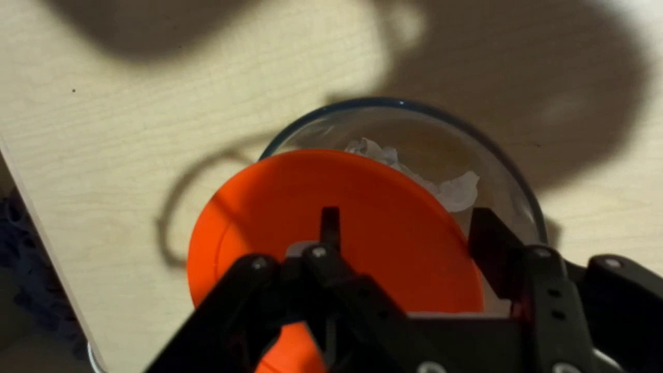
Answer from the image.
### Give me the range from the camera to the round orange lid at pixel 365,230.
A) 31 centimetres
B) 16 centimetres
B) 16 centimetres

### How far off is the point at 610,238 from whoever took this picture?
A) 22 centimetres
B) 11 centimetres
A) 22 centimetres

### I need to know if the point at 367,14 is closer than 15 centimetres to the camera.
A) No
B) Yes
A) No

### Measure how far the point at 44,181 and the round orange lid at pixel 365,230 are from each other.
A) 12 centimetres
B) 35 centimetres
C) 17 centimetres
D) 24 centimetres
B) 35 centimetres

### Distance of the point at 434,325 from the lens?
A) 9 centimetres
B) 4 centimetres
A) 9 centimetres

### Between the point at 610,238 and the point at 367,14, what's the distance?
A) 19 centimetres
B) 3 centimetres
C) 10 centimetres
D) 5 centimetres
A) 19 centimetres

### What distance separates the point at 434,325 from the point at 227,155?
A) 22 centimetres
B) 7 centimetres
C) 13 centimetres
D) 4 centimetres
A) 22 centimetres

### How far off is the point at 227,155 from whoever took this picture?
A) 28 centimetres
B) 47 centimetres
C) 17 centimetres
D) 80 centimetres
A) 28 centimetres

